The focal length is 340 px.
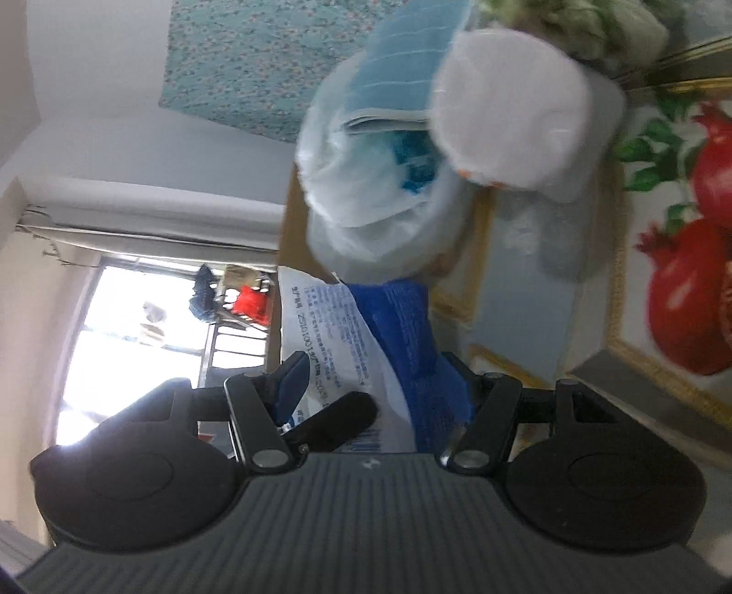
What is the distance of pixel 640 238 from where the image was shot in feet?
0.328

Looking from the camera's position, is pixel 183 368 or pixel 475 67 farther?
pixel 183 368

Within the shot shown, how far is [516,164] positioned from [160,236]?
7.359ft

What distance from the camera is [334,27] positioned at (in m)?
1.346

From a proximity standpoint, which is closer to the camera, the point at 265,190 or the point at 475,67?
the point at 475,67

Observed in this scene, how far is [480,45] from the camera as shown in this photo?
0.279ft

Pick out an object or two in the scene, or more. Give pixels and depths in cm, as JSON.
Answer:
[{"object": "pack", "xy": [366, 328], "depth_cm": 13.9}]

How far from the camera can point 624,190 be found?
4.25 inches

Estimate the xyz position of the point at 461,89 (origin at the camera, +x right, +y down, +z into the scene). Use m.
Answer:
(0.028, -0.064, 0.094)

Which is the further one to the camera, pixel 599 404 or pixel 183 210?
pixel 183 210

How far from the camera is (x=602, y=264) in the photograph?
118 mm

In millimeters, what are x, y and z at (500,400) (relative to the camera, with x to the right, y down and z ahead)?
(33, 29, 80)

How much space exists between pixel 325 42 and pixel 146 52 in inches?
46.55

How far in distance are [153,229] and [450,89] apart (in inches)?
86.76

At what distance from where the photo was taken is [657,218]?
0.302 ft

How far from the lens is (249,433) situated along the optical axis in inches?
2.56

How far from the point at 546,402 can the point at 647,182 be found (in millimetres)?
95

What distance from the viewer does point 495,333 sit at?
0.182 meters
